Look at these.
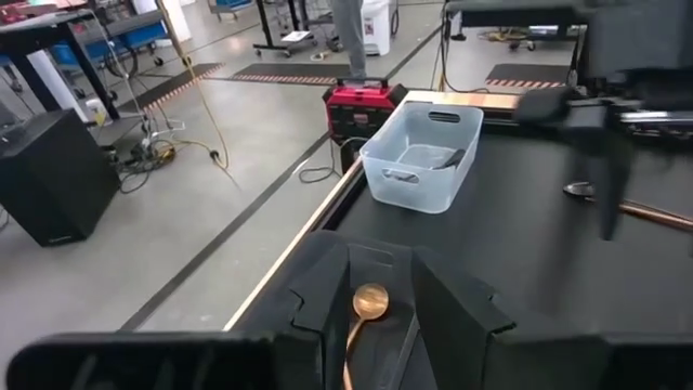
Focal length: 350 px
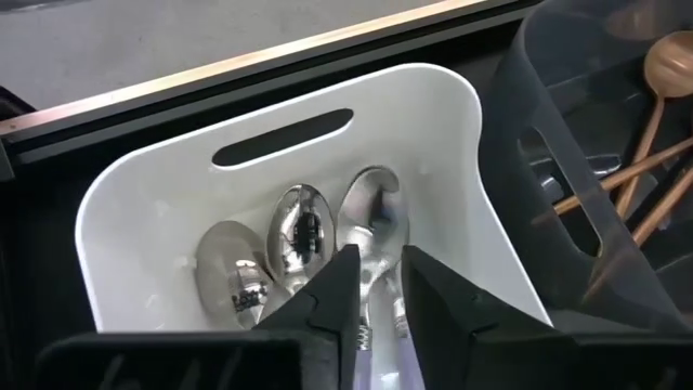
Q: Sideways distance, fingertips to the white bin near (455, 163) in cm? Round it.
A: right 3 cm
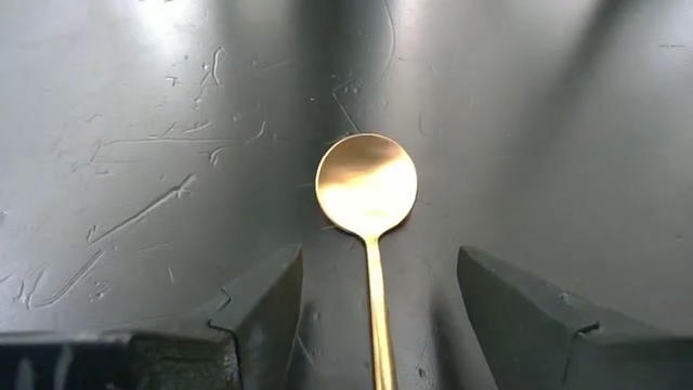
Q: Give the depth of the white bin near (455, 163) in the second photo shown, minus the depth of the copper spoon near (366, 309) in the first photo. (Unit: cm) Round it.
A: -23 cm
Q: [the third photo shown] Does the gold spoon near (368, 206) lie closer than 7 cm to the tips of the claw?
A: yes
